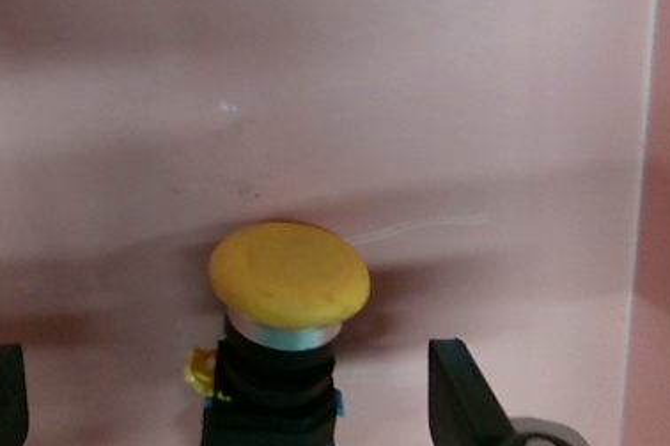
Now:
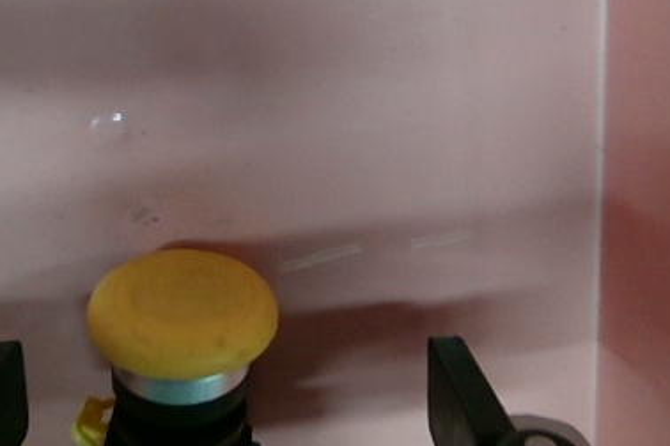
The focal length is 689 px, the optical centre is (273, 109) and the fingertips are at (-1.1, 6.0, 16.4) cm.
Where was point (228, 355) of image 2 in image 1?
[332, 309]
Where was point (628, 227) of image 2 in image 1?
[666, 183]
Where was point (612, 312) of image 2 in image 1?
[648, 263]
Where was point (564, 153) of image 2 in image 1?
[612, 118]
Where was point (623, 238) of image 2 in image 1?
[661, 193]
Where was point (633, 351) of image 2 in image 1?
[666, 300]
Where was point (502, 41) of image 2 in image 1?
[559, 17]
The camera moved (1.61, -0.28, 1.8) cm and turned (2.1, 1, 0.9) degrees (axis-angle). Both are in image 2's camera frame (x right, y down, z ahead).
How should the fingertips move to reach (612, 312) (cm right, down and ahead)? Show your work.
Same point in image 1: (648, 263)
Lens distortion: small
Without the rotation = (648, 263) rotated by (-2.1, -1, -0.9) degrees = (638, 282)
Shift in y = 282 - 312 = -30 px
Pixels from centre = 282 - 109 = 173 px
Depth = (focal length * move down - pixels from centre * move ahead) / shift = (689 * (-0.28) - 173 * 1.8) / (-30) = (-192.92 - 311.4) / (-30) = -504.32 / (-30) = 16.8 cm
Right of the camera = (x - centre x) * depth / focal length = (612 - 273) * 16.8 / 689 = 8.3 cm
Down from the camera = (y - centre y) * depth / focal length = (312 - 109) * 16.8 / 689 = 4.9 cm
Offset = (right, down, depth) - fingertips = (8.3, 4.9, 16.8) - (-1.1, 6.0, 16.4) = (9.4, -1.1, 0.4) cm
Between the fingers? no
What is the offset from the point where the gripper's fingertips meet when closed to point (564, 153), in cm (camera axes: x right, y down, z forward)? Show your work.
Same point in image 1: (612, 118)
Lens distortion: small
Without the rotation = (612, 118) rotated by (-2.1, -1, -0.9) degrees = (598, 138)
Shift in x = 598 - 564 = 34 px
Pixels from centre = 598 - 273 = 325 px
Depth = (focal length * move right - pixels from centre * move ahead) / shift = (689 * 1.61 - 325 * 1.8) / 34 = (1109.29 - 585) / 34 = 524.29 / 34 = 15.4 cm
Right of the camera = (x - centre x) * depth / focal length = (564 - 273) * 15.4 / 689 = 6.5 cm
Down from the camera = (y - centre y) * depth / focal length = (153 - 109) * 15.4 / 689 = 1.0 cm
Offset = (right, down, depth) - fingertips = (6.5, 1.0, 15.4) - (-1.1, 6.0, 16.4) = (7.6, -5.0, -1.0) cm
Between the fingers? no
